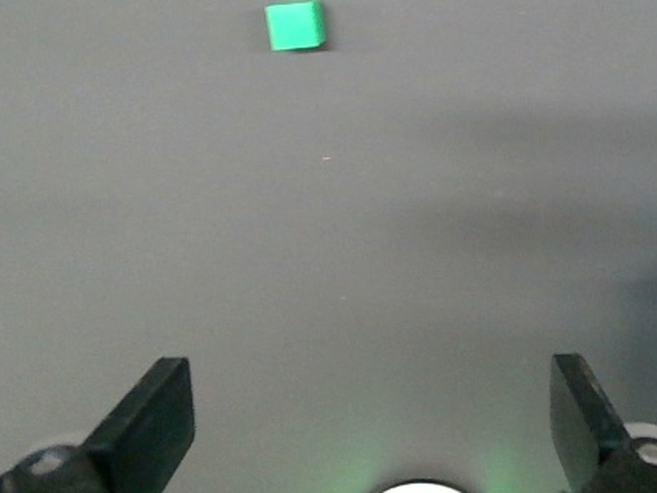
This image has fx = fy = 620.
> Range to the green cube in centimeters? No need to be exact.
49
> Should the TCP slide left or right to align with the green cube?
left
